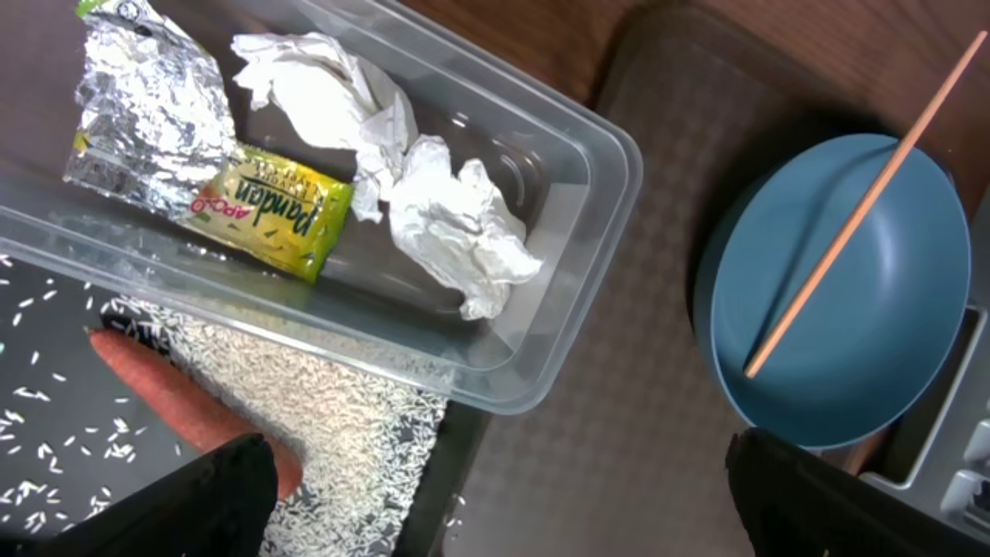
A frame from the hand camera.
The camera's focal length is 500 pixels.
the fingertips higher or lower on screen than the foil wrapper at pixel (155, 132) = lower
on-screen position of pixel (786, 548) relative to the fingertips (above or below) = below
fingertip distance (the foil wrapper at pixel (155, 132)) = 0.241 meters
